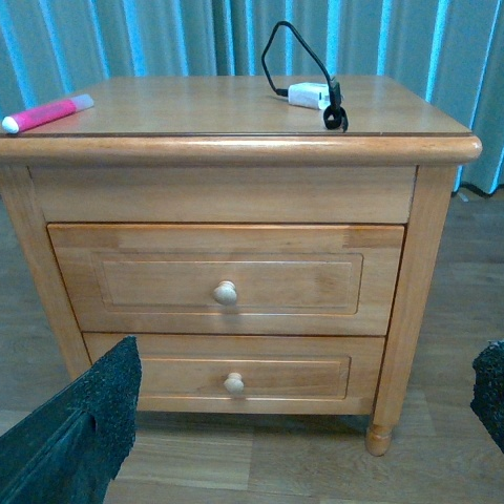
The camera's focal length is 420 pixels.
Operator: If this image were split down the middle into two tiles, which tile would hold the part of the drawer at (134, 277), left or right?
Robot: left
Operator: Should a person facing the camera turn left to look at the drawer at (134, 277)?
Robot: no
